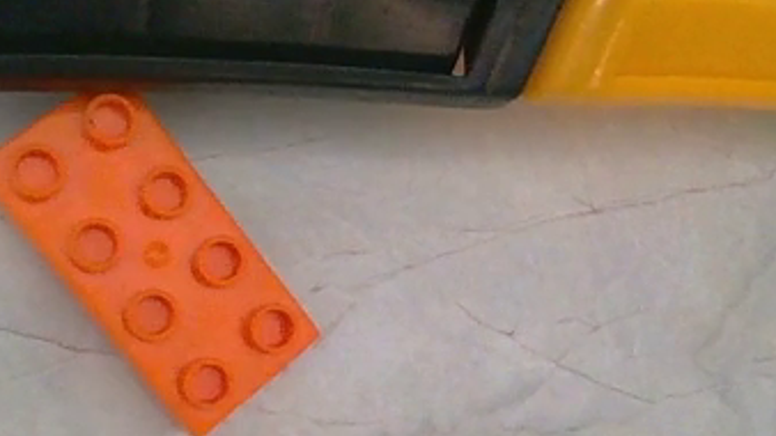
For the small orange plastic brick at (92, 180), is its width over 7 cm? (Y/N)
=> N
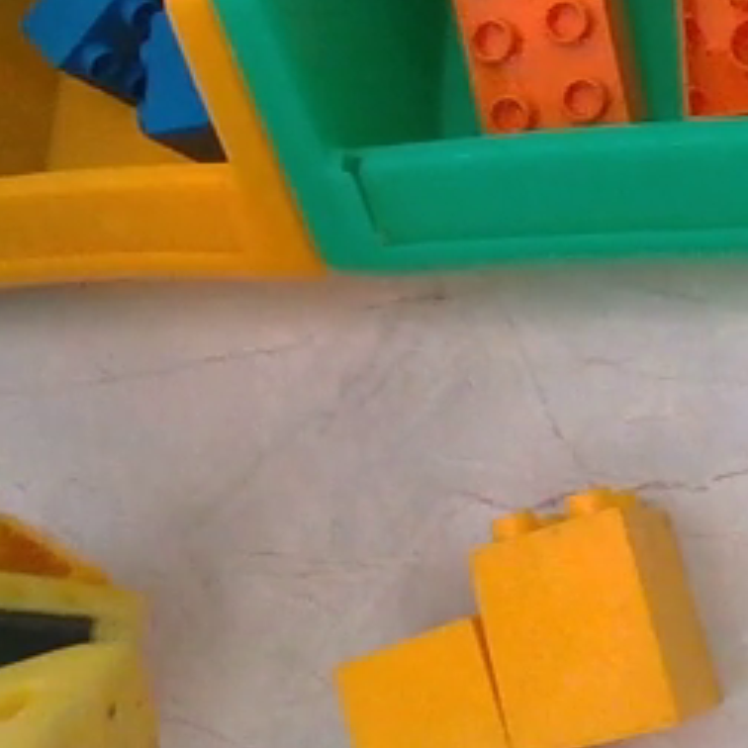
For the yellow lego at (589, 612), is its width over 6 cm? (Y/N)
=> N
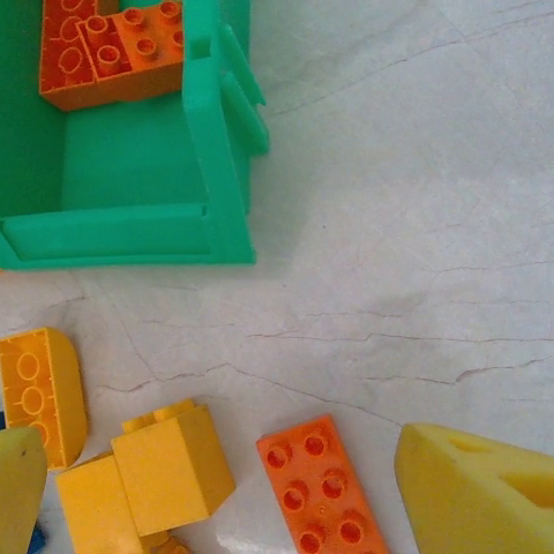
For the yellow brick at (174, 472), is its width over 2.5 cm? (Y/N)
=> Y
